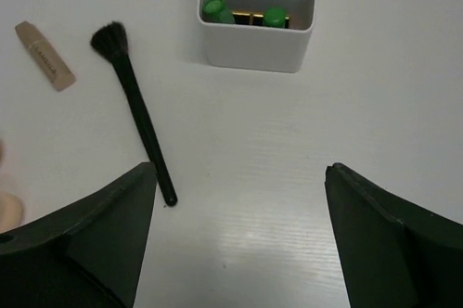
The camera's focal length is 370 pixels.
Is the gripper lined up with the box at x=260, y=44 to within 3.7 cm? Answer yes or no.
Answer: No.
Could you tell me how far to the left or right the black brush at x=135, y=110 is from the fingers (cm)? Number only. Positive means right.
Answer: -9.7
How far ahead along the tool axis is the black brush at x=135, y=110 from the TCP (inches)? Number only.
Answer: 5.6
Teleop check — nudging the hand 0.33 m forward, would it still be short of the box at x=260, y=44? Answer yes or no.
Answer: No.
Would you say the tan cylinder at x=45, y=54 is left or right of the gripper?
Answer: left
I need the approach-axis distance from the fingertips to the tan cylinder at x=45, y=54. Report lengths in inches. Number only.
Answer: 7.5
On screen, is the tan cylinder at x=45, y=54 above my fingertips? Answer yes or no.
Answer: Yes.
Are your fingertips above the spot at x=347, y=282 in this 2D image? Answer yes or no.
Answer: Yes.
